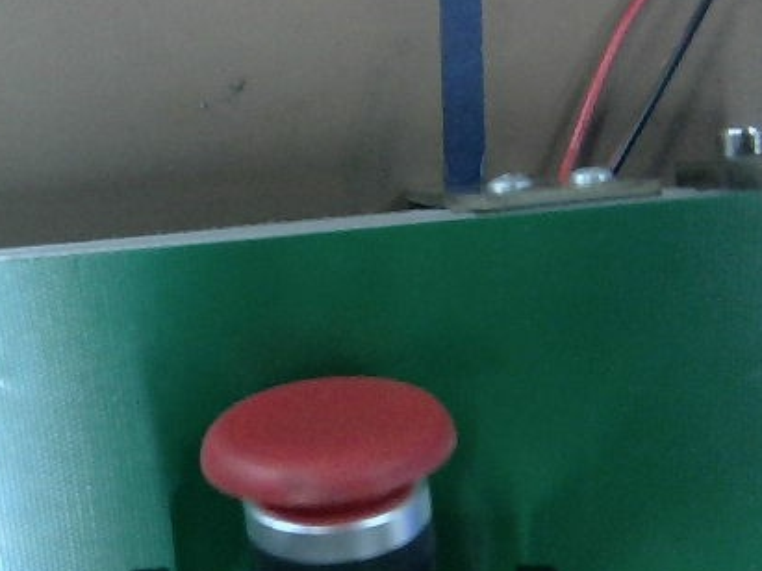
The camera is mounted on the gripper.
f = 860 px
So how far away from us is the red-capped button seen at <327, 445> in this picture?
Approximately 13.3 centimetres.

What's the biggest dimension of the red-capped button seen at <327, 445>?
Approximately 4.0 centimetres.

